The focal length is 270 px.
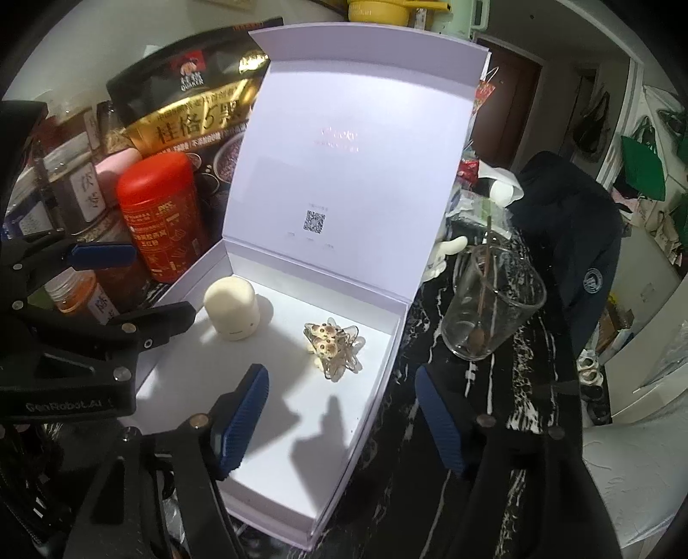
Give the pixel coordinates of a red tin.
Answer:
(161, 219)

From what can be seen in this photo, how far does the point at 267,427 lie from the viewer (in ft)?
0.683

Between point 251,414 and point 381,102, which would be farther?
point 381,102

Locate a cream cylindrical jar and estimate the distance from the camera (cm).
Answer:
(232, 308), 23.3 cm

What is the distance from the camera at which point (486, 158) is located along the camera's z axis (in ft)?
9.993

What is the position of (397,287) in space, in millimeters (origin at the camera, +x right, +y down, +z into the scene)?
(52, -10, 242)

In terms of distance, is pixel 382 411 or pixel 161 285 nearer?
pixel 382 411

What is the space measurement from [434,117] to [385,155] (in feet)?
0.201

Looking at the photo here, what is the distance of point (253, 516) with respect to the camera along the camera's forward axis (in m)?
0.153

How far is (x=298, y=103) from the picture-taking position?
21.3cm

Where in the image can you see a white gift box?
(379, 386)

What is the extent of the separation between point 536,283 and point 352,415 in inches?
8.83

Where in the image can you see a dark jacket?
[575, 241]

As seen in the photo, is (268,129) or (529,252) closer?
(268,129)

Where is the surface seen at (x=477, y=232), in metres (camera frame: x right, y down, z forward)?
(0.261, -0.125, 0.448)

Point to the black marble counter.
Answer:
(430, 430)

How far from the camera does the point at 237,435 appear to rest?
0.076 m

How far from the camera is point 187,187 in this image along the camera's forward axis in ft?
0.798

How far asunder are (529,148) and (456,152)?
12.800 feet

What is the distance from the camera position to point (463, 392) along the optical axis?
248 millimetres

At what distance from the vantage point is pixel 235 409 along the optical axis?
0.265 ft

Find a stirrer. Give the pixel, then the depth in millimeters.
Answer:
(478,335), 240 millimeters

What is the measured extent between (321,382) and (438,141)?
0.809 feet
